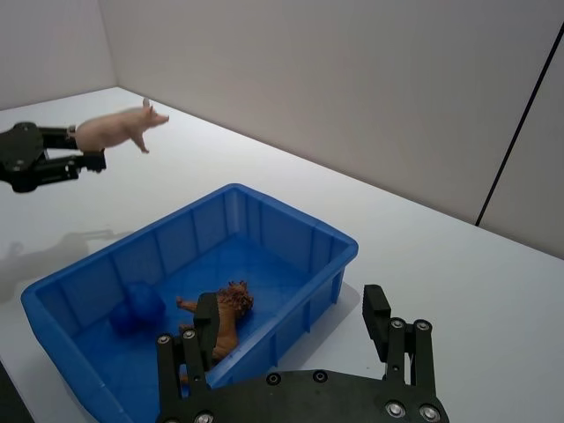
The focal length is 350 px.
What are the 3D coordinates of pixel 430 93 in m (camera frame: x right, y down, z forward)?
(0.202, -0.159, 0.464)

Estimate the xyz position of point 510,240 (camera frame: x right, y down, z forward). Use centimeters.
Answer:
(31.8, 3.9, 47.6)

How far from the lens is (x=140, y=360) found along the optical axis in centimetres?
30.7

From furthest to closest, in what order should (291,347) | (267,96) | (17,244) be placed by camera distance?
(267,96) → (17,244) → (291,347)

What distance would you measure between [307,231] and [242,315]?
10.9cm

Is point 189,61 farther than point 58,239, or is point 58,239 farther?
point 189,61

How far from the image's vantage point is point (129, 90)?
3.139 ft

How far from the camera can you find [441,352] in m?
0.32

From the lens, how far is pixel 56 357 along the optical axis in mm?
236

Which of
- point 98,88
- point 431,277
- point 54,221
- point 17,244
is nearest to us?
point 431,277

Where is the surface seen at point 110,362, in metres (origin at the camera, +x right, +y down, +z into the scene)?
(-0.150, 0.133, 0.304)

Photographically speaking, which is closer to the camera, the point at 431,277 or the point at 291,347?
the point at 291,347

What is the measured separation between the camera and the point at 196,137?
27.87 inches

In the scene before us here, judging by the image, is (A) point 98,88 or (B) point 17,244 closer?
(B) point 17,244

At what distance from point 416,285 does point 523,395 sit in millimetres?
136

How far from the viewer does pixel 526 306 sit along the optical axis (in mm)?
373

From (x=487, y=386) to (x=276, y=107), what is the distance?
0.53 metres

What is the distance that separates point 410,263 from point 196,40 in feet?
1.97

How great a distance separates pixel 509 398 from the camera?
0.29 metres

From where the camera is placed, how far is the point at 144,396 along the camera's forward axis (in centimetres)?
28.2

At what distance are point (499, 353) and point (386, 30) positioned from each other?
0.41 meters

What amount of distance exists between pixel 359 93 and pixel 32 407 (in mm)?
531

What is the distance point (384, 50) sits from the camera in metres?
0.48
